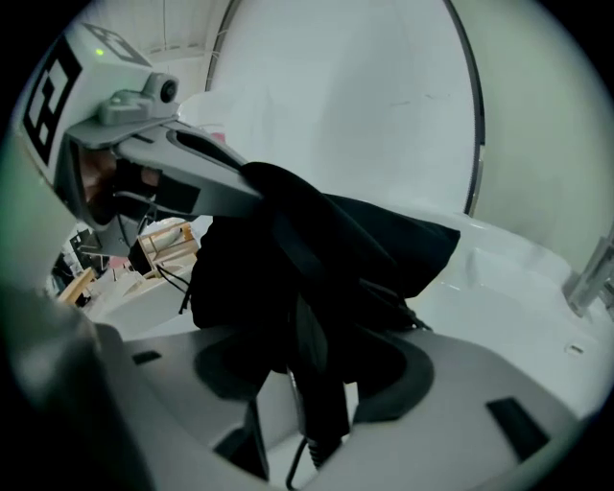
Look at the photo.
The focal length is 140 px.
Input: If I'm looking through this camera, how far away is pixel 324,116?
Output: 0.307 m
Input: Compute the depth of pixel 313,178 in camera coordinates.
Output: 0.431 m
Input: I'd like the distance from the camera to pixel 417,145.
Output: 0.186 m
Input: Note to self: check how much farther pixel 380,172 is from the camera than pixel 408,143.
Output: 0.065 m
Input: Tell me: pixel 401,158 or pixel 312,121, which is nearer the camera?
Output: Pixel 401,158
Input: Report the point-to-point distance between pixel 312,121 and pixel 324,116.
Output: 0.052 m
